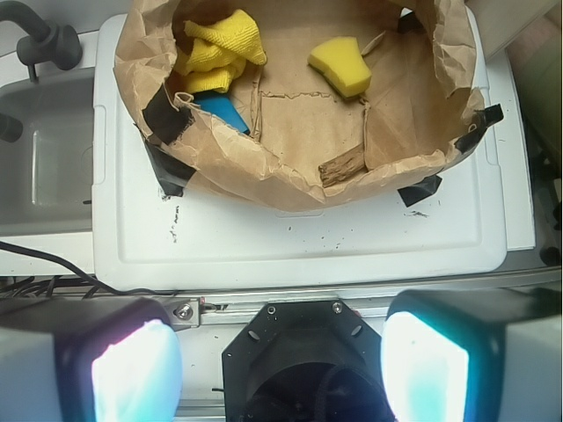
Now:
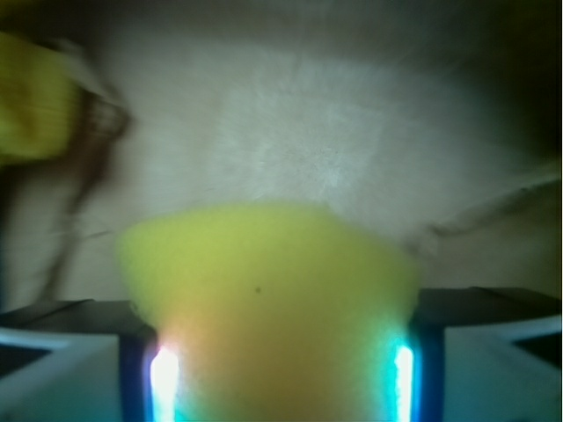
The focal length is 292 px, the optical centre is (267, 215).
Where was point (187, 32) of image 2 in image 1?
[273, 20]
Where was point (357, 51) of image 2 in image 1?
[326, 14]
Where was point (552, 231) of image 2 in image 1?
[396, 48]
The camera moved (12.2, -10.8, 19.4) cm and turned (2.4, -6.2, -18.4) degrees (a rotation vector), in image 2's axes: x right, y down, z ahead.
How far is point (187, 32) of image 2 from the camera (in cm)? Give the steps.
In image 1: (273, 20)
Lens distortion: too large to triangulate
Depth by eye ~ 9.1 cm
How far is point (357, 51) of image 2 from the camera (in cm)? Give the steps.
In image 1: (326, 14)
Lens distortion: too large to triangulate
Depth by eye ~ 8.4 cm
